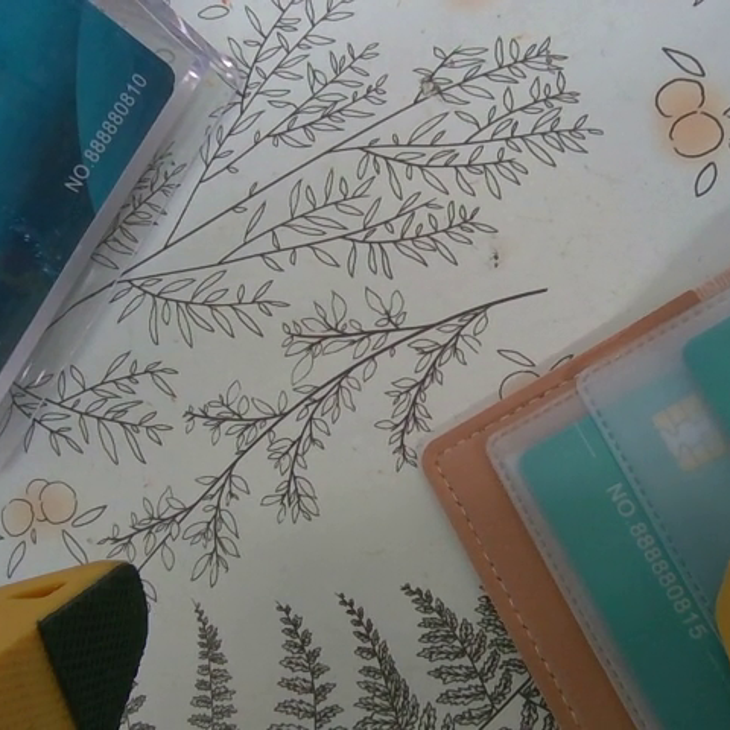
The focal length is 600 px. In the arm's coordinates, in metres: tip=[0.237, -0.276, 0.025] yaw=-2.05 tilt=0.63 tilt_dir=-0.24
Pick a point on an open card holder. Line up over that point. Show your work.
Open card holder: pixel (493, 504)
Going straight down, the gripper lands at: (447, 567)
Gap right in the picture ≈ 0.009 m
Gap up in the picture ≈ 0.011 m
Picture right, in the arm's axes = (cos(yaw), sin(yaw)) = (cos(-2.05), sin(-2.05)) = (-0.461, -0.887)
Picture up, in the arm's axes = (-sin(yaw), cos(yaw)) = (0.887, -0.461)
Move = gap right × picture right + gap up × picture up = 0.009 × (-0.461, -0.887) + 0.011 × (0.887, -0.461) = (0.006, -0.013) m
New position = tip + move = (0.237, -0.276) + (0.006, -0.013) = (0.243, -0.289) m
Distance to move = √(0.006² + (-0.013)²) = 0.014 m
Lined up to begin with (within 0.02 m)? 0.014 < 0.02, so yes
